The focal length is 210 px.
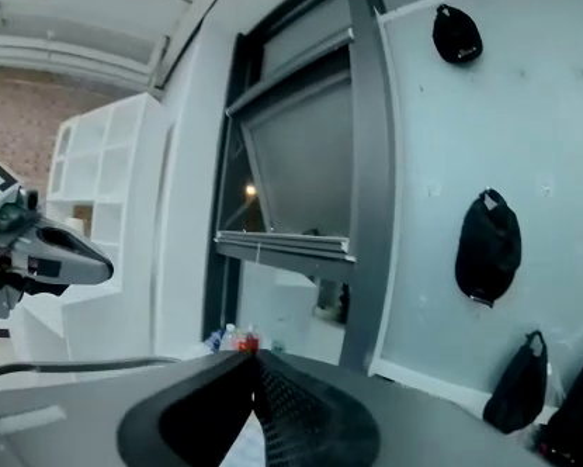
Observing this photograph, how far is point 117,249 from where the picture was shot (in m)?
1.093

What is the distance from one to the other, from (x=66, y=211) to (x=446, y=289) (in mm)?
2317

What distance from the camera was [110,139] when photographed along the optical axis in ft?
3.167

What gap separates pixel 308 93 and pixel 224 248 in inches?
34.19

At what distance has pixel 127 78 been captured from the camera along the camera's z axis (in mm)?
1315

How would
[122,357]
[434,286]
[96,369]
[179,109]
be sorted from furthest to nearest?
[179,109] > [122,357] > [434,286] > [96,369]

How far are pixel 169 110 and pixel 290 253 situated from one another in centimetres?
144.3

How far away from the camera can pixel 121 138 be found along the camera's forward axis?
3.390ft

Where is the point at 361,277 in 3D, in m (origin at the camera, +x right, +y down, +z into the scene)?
(0.186, 0.114, 0.550)

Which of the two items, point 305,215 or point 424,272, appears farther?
point 305,215

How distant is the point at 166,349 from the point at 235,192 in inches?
39.51

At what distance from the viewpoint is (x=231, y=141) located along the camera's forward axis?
1.161 metres

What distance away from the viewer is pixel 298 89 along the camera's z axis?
914 mm

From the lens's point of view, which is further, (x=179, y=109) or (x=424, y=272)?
(x=179, y=109)

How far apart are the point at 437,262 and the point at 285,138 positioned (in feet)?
2.916

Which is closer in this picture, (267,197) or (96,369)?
(96,369)

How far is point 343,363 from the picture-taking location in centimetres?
54.4

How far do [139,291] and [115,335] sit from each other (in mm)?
288

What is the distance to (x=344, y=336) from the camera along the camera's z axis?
0.555 m

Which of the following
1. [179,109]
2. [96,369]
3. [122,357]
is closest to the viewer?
[96,369]

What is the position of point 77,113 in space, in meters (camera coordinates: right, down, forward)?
(-1.859, -1.141, 1.201)

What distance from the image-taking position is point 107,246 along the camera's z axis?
101.7 cm

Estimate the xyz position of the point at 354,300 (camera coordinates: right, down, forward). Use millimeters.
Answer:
(172, 176, 554)
